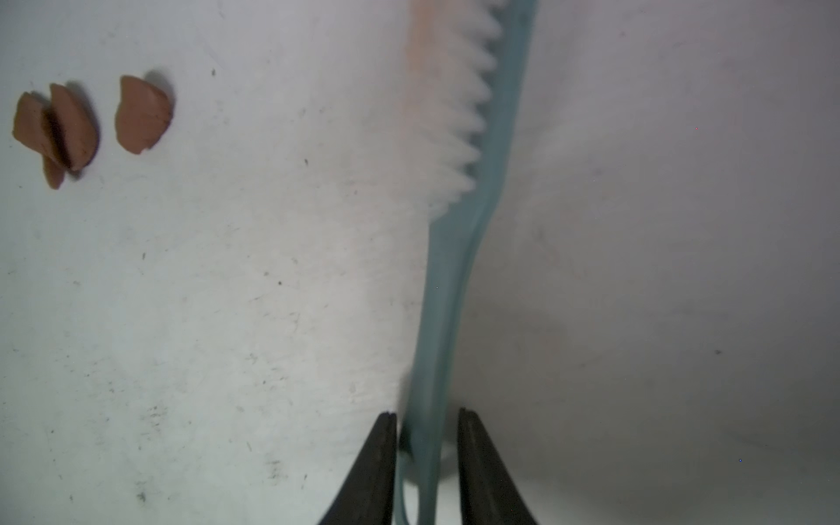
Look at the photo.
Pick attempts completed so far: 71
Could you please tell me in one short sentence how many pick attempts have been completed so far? So far, 71 pick attempts have been completed.
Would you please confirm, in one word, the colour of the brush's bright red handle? Blue
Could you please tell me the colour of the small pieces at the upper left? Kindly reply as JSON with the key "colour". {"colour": "brown"}
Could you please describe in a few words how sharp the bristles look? Blurry and out of focus
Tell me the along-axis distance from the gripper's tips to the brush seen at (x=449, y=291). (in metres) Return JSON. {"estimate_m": 0.014}
